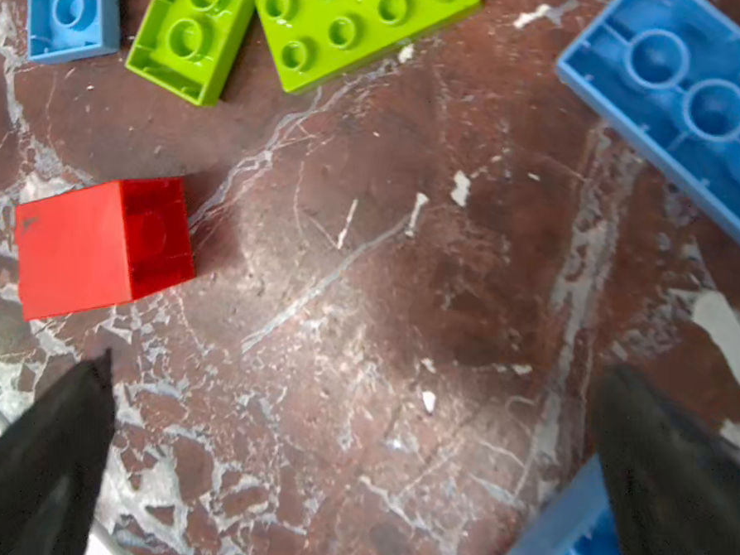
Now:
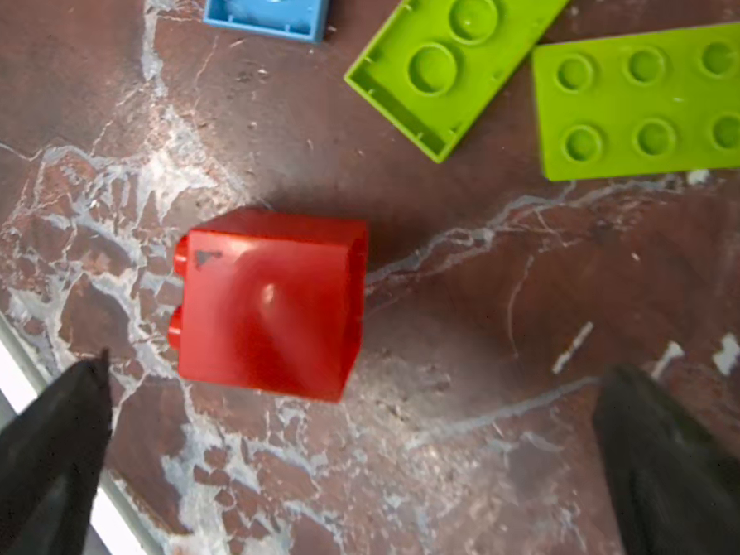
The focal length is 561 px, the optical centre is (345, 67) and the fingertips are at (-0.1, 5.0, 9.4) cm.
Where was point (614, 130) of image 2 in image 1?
[316, 37]
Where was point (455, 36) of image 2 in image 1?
[198, 8]
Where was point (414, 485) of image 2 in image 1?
[255, 381]
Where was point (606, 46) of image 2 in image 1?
out of view
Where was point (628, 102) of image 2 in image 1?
[318, 12]
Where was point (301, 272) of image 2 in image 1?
[92, 211]
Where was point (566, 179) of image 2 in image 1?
[300, 88]
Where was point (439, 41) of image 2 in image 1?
[187, 16]
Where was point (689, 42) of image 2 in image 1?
out of view
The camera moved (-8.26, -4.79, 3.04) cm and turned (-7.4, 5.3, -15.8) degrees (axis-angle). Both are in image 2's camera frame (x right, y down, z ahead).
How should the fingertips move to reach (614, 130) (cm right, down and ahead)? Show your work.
Match in image 1: (316, 37)
Lens distortion: small
Without the rotation = (316, 37) rotated by (7.4, -5.3, 15.8) degrees = (283, -50)
Disparity in x = 283 − 614 = -331 px
Pixels from centre = 283 − 345 = -62 px
Depth = (focal length × move right − pixels from centre × move ahead) ÷ disparity = (561 × (-8.26) − (-62) × 3.04) ÷ (-331) = (-4633.86 − (-188.48)) ÷ (-331) = -4445.38 ÷ (-331) = 13.4 cm
Right of the camera = (x − centre x) × depth ÷ focal length = (614 − 345) × 13.4 ÷ 561 = 6.4 cm
Down from the camera = (y − centre y) × depth ÷ focal length = (130 − 67) × 13.4 ÷ 561 = 1.5 cm
From the fingertips = (right, down, depth) − fingertips = (6.4, 1.5, 13.4) − (-0.1, 5.0, 9.4) = (6.5, -3.5, 4.0) cm
Between the fingers? no
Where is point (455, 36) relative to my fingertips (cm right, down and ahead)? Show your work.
Match in image 1: (198, 8)
Lens distortion: small
Without the rotation = (198, 8) rotated by (7.4, -5.3, 15.8) degrees = (170, -116)
Disparity in x = 170 − 455 = -285 px
Pixels from centre = 170 − 345 = -175 px
Depth = (focal length × move right − pixels from centre × move ahead) ÷ disparity = (561 × (-8.26) − (-175) × 3.04) ÷ (-285) = (-4633.86 − (-532)) ÷ (-285) = -4101.86 ÷ (-285) = 14.4 cm
Right of the camera = (x − centre x) × depth ÷ focal length = (455 − 345) × 14.4 ÷ 561 = 2.8 cm
Down from the camera = (y − centre y) × depth ÷ focal length = (36 − 67) × 14.4 ÷ 561 = -0.8 cm
From the fingertips = (right, down, depth) − fingertips = (2.8, -0.8, 14.4) − (-0.1, 5.0, 9.4) = (2.9, -5.8, 5.0) cm
Between the fingers? no
